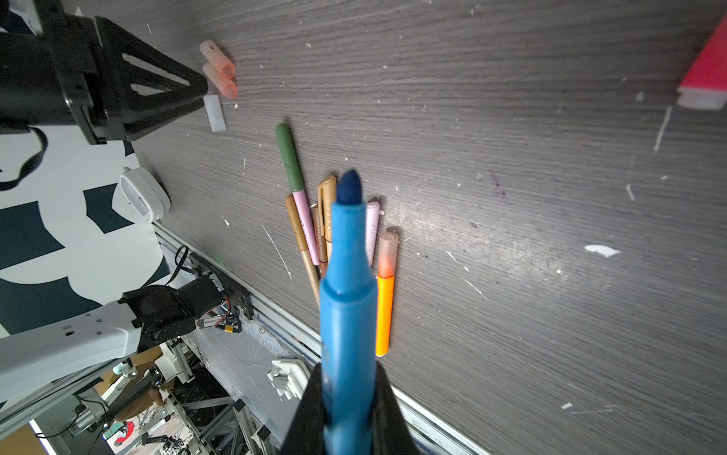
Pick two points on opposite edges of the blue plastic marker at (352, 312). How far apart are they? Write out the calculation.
Real span ~ 1.4 cm
Opposite edges: (320, 312), (376, 312)
Span in pixels = 376 - 320 = 56 px
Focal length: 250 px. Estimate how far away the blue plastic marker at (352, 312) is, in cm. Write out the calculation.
Distance from the camera = focal length * real span / span in pixels = 250 * 1.4 / 56 = 6.2 cm
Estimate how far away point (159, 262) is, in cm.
70.2
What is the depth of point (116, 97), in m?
0.193
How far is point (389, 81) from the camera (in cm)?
16.8
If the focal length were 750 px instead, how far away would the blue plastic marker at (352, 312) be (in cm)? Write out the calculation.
Distance from the camera = focal length * real span / span in pixels = 750 * 1.4 / 56 = 18.8 cm
